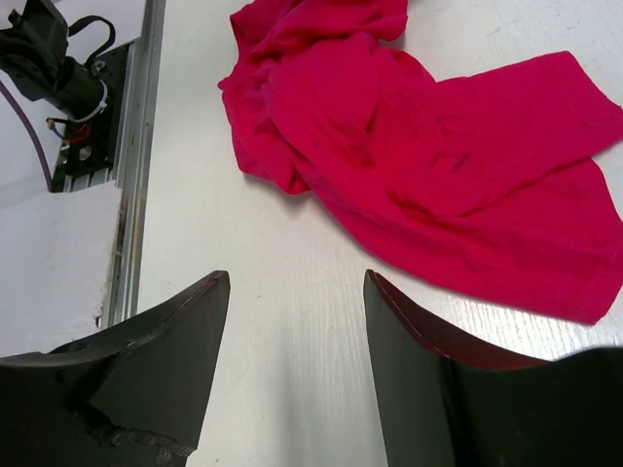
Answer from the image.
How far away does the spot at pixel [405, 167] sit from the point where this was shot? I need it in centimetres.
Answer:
roughly 32.0 cm
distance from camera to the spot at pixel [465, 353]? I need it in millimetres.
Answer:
roughly 72 mm
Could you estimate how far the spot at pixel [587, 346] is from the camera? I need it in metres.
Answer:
roughly 0.240 m
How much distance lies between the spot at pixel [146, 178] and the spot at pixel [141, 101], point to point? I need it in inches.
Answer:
roughly 5.0 in
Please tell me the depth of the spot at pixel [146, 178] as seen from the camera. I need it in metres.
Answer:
roughly 0.438 m
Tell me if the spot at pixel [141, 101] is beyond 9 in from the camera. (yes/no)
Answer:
yes
